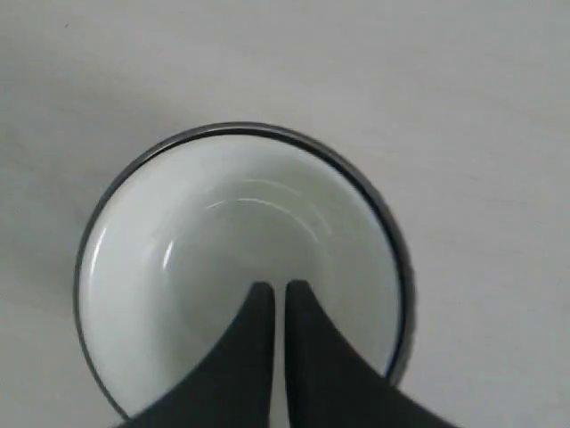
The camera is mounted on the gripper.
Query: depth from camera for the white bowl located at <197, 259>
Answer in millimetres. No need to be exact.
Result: That's 224 millimeters.
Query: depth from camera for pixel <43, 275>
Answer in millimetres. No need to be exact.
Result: That's 266 millimeters.
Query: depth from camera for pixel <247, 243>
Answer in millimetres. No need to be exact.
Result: That's 230 millimeters.
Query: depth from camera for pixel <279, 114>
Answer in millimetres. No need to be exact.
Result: That's 267 millimeters.
